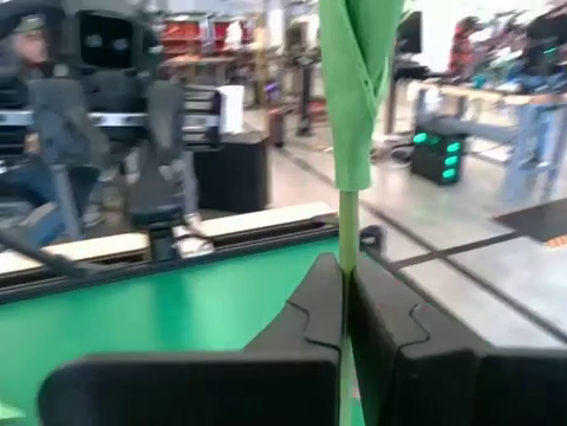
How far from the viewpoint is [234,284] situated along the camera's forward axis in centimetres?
67.3

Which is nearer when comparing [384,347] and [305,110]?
[384,347]

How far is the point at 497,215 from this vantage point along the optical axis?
2.813 metres

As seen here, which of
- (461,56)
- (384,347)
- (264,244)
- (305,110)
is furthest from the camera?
(305,110)

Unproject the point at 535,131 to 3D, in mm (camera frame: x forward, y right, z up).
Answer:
(3009, 2050, 657)

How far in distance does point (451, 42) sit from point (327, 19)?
13.252 feet

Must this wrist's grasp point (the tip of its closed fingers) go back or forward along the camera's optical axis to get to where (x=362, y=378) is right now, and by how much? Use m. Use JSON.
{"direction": "back", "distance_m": 0.026}

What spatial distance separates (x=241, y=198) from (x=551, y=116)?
2560 millimetres

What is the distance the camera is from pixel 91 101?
290 mm

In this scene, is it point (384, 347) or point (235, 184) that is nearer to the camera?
point (384, 347)

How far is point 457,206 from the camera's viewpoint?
2.983 metres

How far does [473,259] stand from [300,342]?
250.4 centimetres

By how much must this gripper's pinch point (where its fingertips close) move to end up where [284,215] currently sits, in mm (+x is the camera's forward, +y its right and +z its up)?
(787, -12, 11)

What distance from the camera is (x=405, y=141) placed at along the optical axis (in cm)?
407.2

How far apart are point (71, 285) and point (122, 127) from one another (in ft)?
1.542

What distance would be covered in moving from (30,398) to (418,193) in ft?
10.318

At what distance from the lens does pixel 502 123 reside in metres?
3.113

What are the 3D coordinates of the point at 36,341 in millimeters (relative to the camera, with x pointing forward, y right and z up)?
(555, -351, -182)

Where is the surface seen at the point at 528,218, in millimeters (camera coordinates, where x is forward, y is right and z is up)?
(2763, 1823, -39)

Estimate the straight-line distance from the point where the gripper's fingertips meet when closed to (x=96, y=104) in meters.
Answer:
0.261

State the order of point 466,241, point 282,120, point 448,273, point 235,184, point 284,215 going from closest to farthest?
point 284,215, point 448,273, point 466,241, point 235,184, point 282,120

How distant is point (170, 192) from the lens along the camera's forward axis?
0.655 m

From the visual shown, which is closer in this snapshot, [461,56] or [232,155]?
[232,155]

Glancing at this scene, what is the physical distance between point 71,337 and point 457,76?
3723 millimetres

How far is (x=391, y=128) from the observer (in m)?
4.431

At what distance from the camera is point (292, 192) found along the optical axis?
322.9 centimetres

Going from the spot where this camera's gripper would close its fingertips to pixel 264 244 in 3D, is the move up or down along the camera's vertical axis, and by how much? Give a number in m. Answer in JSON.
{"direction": "down", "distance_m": 0.045}
